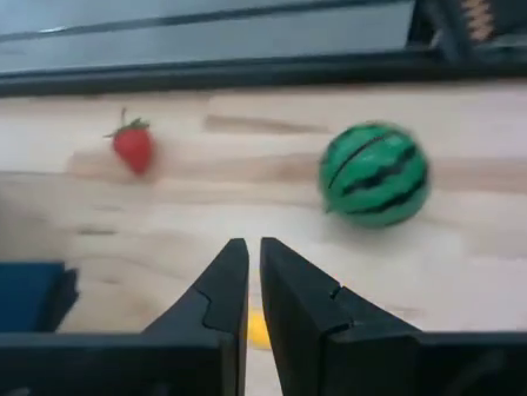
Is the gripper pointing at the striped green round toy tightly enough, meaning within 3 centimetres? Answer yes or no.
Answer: No.
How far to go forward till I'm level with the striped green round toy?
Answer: 9.5 centimetres.
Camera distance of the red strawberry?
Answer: 30.4 centimetres.
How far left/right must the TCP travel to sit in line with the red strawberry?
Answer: 7.6 centimetres left.
